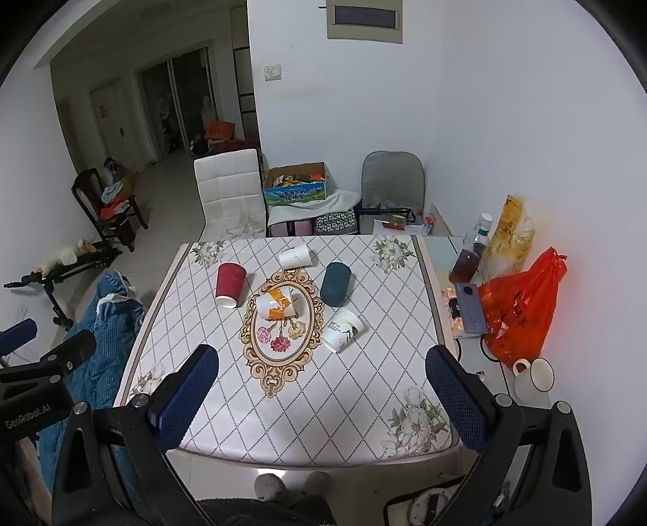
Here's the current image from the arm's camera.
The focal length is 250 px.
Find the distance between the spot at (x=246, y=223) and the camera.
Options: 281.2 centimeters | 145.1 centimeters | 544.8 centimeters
145.1 centimeters
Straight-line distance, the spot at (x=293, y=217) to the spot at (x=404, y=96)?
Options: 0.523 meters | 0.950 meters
0.950 meters
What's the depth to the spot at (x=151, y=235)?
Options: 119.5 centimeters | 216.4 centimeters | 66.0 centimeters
216.4 centimeters
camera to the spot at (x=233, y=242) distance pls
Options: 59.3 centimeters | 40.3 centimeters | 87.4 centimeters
87.4 centimeters
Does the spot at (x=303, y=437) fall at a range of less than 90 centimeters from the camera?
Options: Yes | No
Yes
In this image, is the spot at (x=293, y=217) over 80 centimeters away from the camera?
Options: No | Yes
Yes
